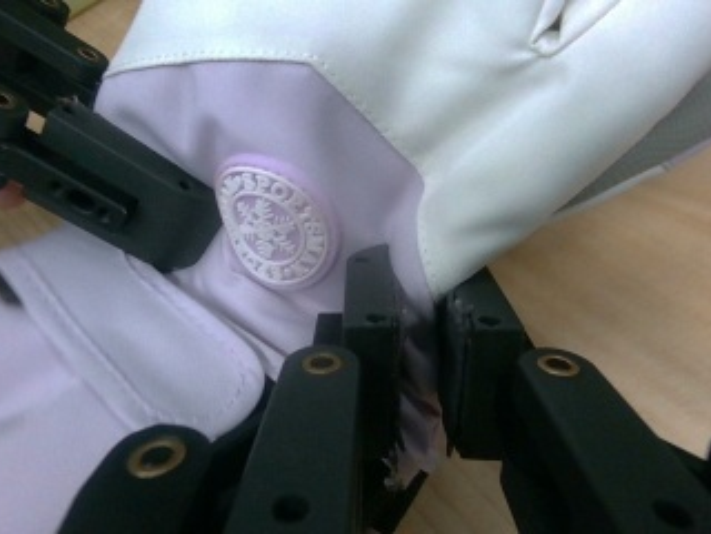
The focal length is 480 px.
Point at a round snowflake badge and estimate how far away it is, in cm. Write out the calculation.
Location: (274, 219)
Endpoints: (219, 175), (317, 273)
Size in pixels = √((317 - 219)² + (273 - 175)²) = 139 px
Physical size ≈ 2.9 cm
Depth = focal length · physical size / size in pixels = 480 · 2.9 / 139 = 10.0 cm
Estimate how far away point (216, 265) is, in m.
0.13
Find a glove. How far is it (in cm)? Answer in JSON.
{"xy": [401, 125], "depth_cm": 8.6}
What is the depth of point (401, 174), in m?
0.09
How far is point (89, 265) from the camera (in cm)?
15.0
